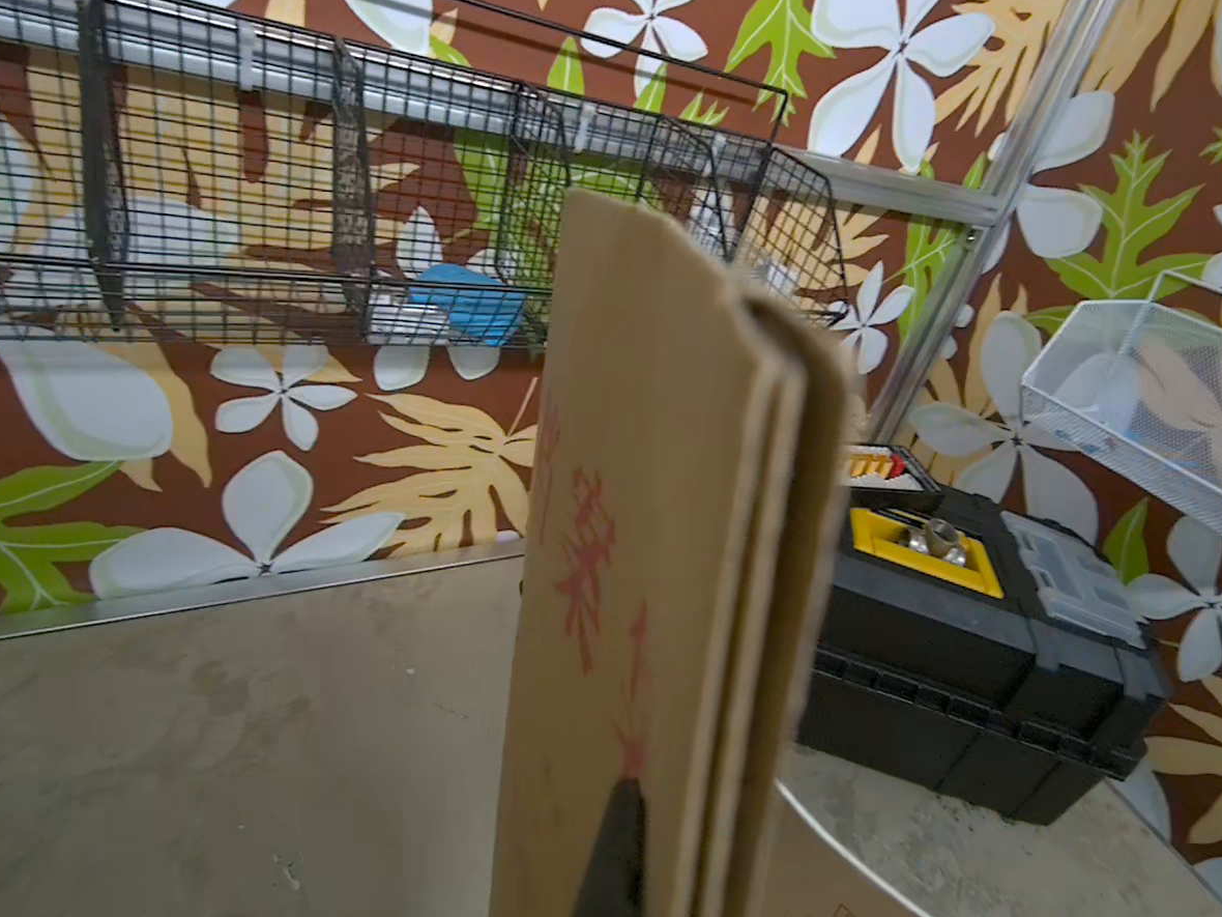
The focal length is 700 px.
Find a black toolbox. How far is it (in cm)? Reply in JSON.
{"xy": [995, 703], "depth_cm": 54.1}
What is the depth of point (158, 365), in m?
0.481
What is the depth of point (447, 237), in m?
0.527
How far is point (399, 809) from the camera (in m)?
0.467
